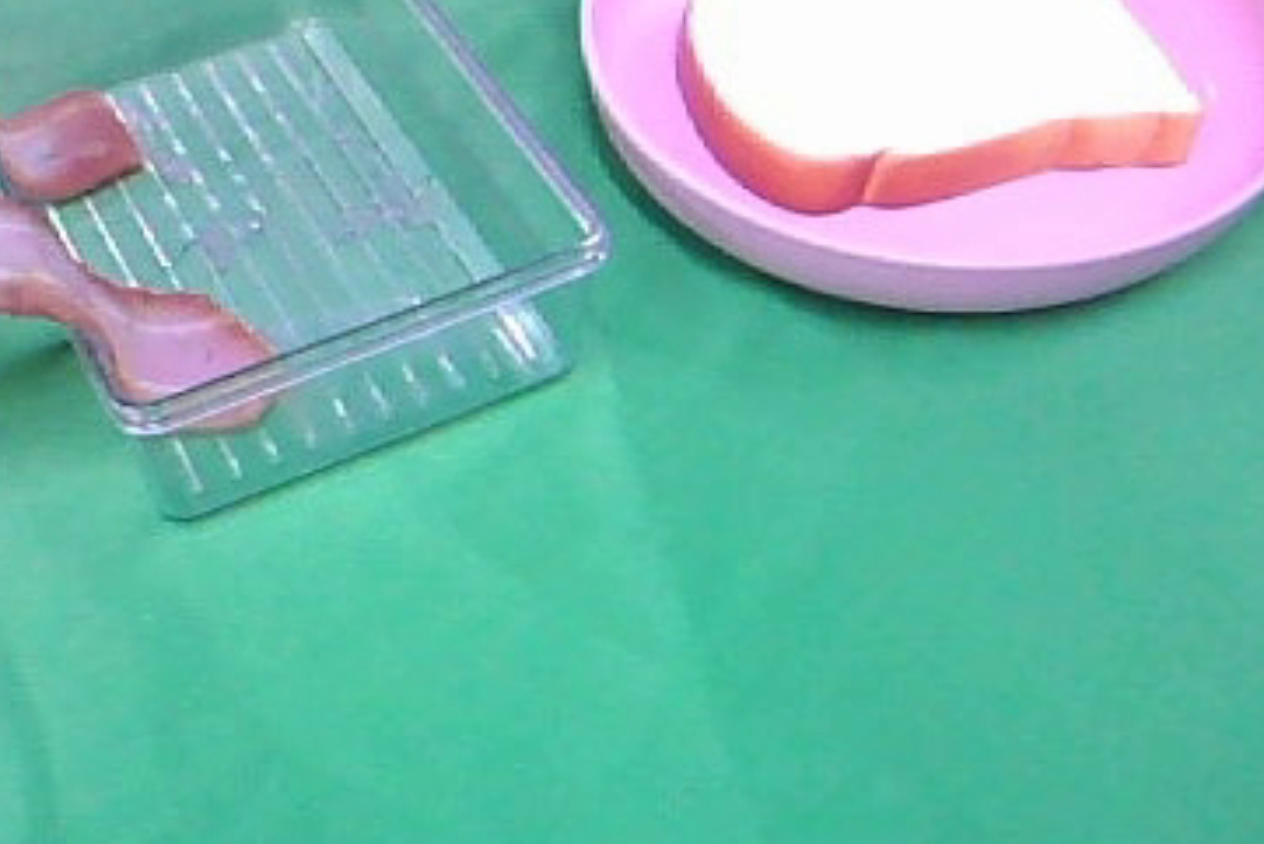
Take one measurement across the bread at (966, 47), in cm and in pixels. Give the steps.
True span ≈ 13.0 cm
Opposite edges: (685, 91), (1135, 22)
Span in the image = √((1135 − 685)² + (91 − 22)²) = 455 px
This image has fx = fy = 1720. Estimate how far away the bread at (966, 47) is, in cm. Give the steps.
Depth = focal length × true span ÷ span in the image = 1720 × 13.0 ÷ 455 = 49.1 cm
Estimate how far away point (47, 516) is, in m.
0.45
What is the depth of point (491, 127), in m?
0.47
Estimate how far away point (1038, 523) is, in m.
0.44
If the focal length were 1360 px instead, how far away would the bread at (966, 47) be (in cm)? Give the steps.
Depth = focal length × true span ÷ span in the image = 1360 × 13.0 ÷ 455 = 38.9 cm
